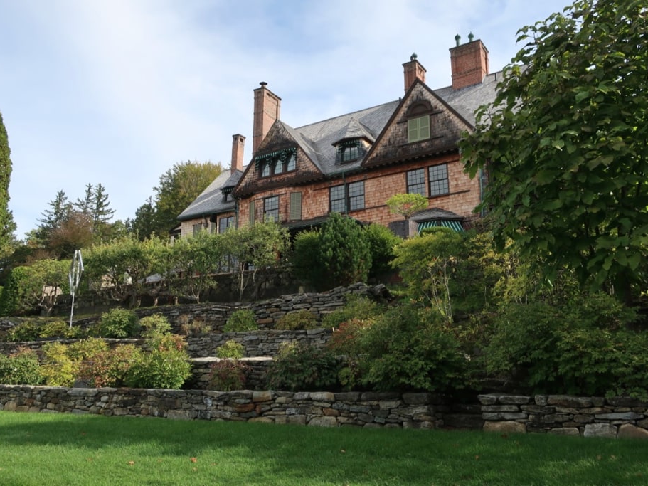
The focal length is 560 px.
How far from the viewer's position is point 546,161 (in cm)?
678

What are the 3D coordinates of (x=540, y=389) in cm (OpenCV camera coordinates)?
(301, 204, 776)

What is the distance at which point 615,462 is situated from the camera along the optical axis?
561cm

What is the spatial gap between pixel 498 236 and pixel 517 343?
1703 mm

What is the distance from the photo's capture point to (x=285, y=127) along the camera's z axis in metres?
29.9

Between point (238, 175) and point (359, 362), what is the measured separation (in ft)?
89.6

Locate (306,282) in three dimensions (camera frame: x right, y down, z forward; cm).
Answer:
(-65, 145, 2034)

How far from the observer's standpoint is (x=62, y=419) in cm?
1026

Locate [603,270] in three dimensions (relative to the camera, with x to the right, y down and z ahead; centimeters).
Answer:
(315, 30, 629)

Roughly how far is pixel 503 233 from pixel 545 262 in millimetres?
663

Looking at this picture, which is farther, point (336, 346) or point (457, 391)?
point (336, 346)

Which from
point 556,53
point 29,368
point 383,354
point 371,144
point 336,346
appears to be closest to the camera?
point 556,53

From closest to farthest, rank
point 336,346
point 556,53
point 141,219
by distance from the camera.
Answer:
point 556,53 < point 336,346 < point 141,219

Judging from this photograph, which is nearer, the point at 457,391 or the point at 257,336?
the point at 457,391

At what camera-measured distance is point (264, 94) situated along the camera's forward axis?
111ft

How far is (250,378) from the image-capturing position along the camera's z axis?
11.0 meters

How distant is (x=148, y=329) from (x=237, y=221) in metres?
13.7

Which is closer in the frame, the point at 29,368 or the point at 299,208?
the point at 29,368

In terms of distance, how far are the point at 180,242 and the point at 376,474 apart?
1788 cm

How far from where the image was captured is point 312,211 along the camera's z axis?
28.1m

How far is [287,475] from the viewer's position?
232 inches

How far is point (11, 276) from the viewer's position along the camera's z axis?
1037 inches

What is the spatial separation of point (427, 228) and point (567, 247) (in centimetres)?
1165
